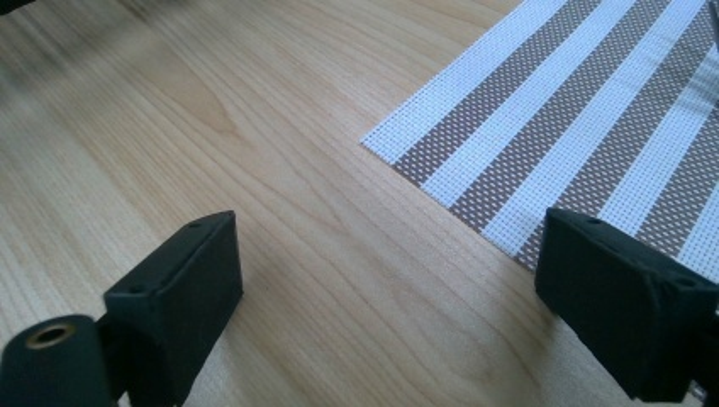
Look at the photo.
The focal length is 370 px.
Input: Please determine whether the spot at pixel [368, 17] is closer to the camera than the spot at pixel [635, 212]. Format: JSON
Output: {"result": false}
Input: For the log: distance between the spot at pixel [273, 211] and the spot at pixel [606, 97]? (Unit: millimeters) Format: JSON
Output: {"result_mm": 124}
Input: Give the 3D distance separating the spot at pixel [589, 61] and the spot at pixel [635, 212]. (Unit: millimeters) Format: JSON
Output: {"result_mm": 66}
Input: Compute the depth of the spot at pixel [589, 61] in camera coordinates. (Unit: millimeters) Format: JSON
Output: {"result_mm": 142}
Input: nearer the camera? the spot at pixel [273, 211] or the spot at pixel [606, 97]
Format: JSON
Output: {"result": "spot at pixel [273, 211]"}
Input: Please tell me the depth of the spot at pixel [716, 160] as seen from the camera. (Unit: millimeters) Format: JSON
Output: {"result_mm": 120}
